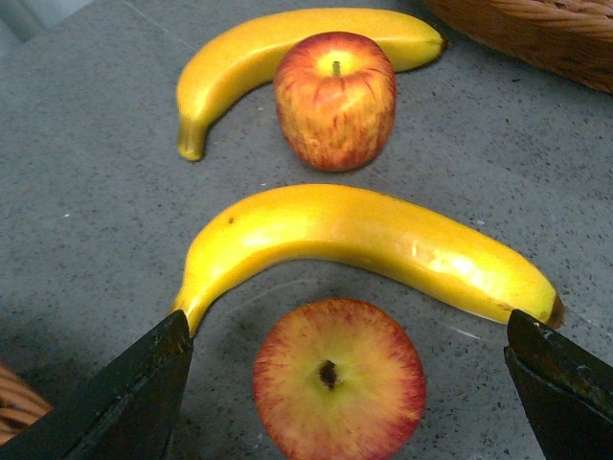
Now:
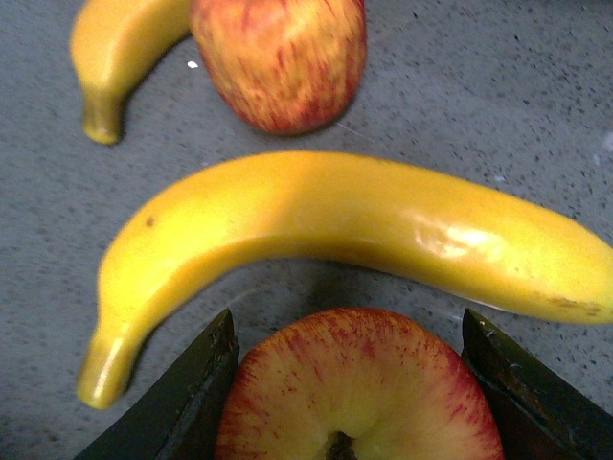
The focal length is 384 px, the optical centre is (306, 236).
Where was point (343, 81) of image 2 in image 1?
[375, 140]
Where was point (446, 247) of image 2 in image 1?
[432, 263]
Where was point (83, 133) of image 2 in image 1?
[175, 150]
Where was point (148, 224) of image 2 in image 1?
[230, 221]
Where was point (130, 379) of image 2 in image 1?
[196, 332]
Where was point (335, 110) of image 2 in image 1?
[366, 158]
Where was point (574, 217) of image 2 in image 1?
[531, 256]
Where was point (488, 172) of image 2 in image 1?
[473, 217]
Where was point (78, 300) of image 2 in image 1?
[159, 272]
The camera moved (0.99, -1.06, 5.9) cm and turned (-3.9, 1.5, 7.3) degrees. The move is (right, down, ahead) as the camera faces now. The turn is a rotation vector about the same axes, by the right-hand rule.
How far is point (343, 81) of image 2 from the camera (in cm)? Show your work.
Same point in image 1: (375, 140)
Lens distortion: small
With the camera's turn undone = (375, 140) rotated by (3.9, -1.5, -7.3) degrees = (351, 105)
Shift in y = 105 - 81 = 24 px
Pixels from centre = 105 - 236 = -131 px
Depth = (focal length * move down - pixels from centre * move ahead) / shift = (384 * (-1.06) - (-131) * 5.9) / 24 = (-407.04 - (-772.9)) / 24 = 365.86 / 24 = 15.2 cm
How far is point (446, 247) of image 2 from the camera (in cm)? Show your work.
Same point in image 1: (432, 263)
Lens distortion: small
With the camera's turn undone = (432, 263) rotated by (3.9, -1.5, -7.3) degrees = (422, 221)
Shift in y = 221 - 247 = -26 px
Pixels from centre = 221 - 236 = -15 px
Depth = (focal length * move down - pixels from centre * move ahead) / shift = (384 * (-1.06) - (-15) * 5.9) / (-26) = (-407.04 - (-88.5)) / (-26) = -318.54 / (-26) = 12.3 cm
